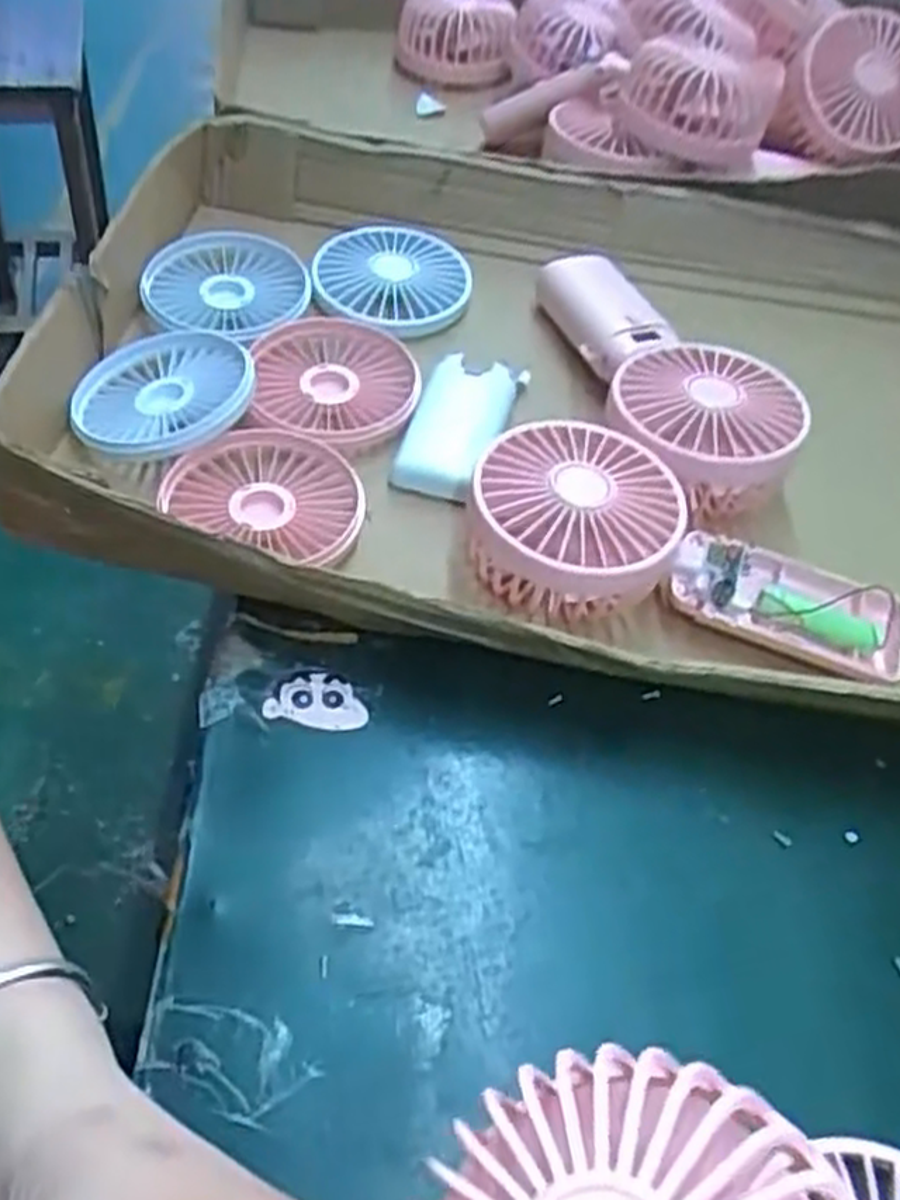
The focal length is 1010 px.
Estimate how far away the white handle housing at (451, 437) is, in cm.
48.5
